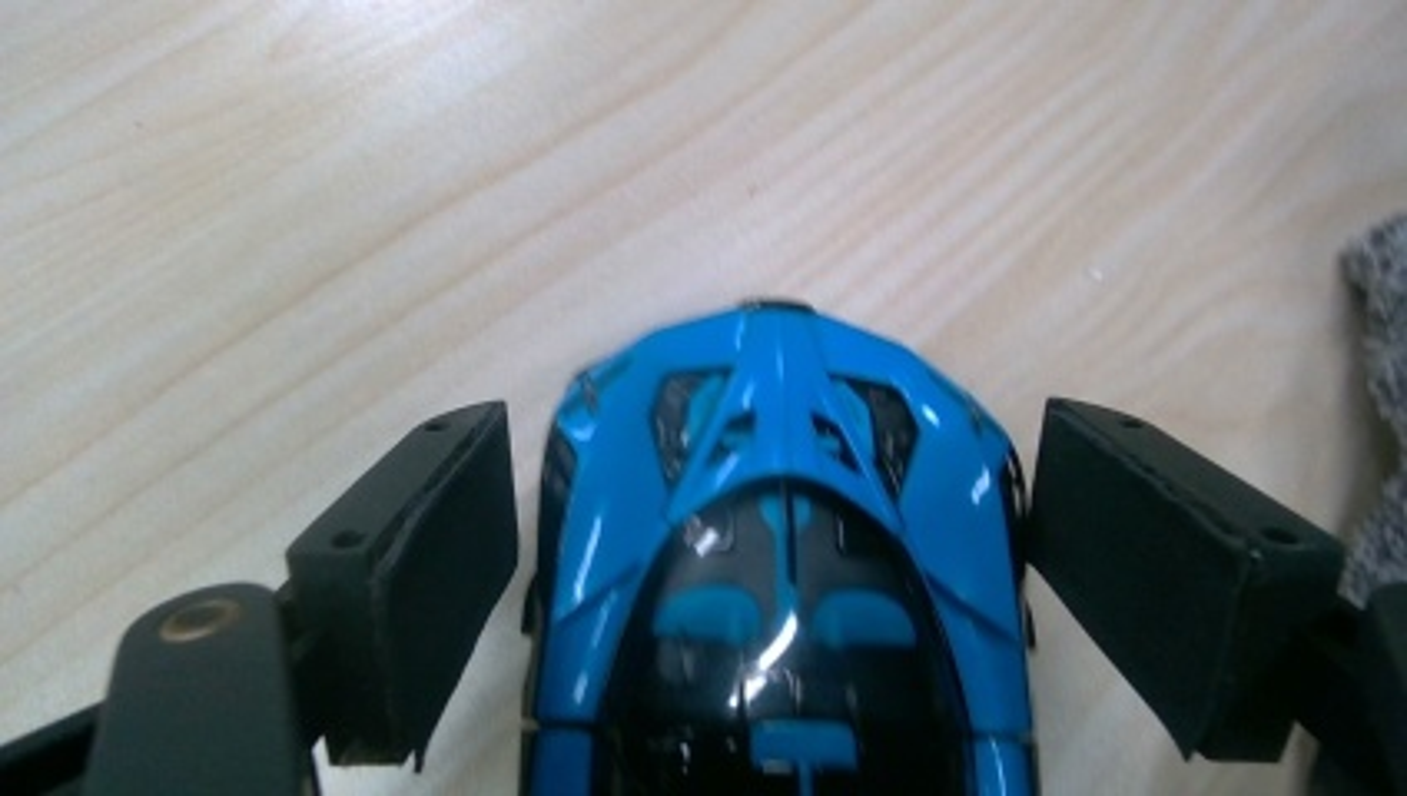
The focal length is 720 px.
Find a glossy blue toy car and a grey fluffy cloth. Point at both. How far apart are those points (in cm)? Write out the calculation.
Glossy blue toy car: pixel (774, 615), depth: about 7.3 cm
Grey fluffy cloth: pixel (1375, 257), depth: about 13.6 cm
Gap across the image: about 13.1 cm
Depth gap = 13.6 - 7.3 = 6.3 cm
Total distance = sqrt(gap across the image^2 + depth gap^2) = sqrt(13.1^2 + 6.3^2) = 14.5 cm
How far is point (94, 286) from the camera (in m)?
0.13
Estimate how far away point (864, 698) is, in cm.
7.0
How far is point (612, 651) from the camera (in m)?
0.07
